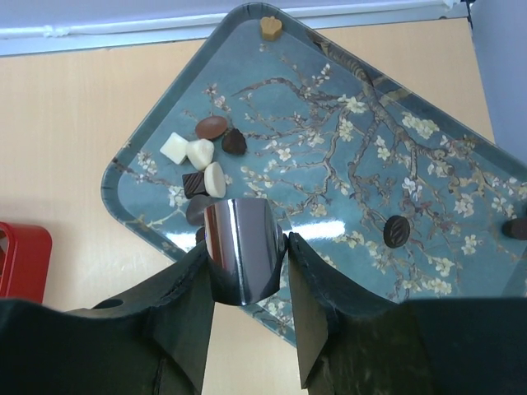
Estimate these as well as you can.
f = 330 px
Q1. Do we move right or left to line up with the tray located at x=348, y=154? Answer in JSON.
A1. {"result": "right"}

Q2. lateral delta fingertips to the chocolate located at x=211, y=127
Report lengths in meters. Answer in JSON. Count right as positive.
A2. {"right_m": -0.053}

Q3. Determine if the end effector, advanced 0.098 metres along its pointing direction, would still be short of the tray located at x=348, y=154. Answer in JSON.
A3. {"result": true}

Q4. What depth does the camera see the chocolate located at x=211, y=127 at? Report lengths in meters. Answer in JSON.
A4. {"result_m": 0.355}

